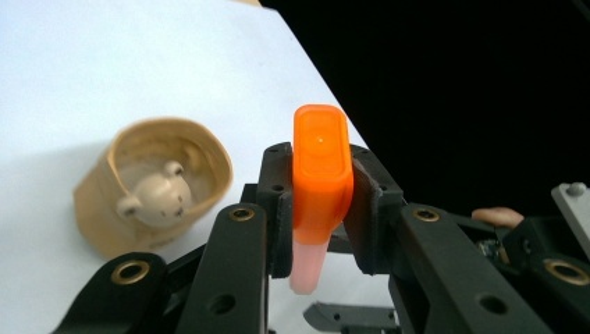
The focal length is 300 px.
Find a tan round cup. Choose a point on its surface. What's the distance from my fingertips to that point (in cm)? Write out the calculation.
Where the fingertips would meet: pixel (322, 172), depth ≈ 11.2 cm
Tan round cup: pixel (209, 157), depth ≈ 21.7 cm
Ahead = object depth - fingertip depth = 21.7 - 11.2 = 10.5 cm
Right of the fingertips ≈ -7.1 cm
Down from the fingertips ≈ -0.9 cm
Distance = sqrt(ahead^2 + right^2 + down^2) = sqrt(10.5^2 + (-7.1)^2 + (-0.9)^2) = 12.7 cm
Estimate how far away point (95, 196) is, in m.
0.173
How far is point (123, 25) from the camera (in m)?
0.308
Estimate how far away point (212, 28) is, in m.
0.398
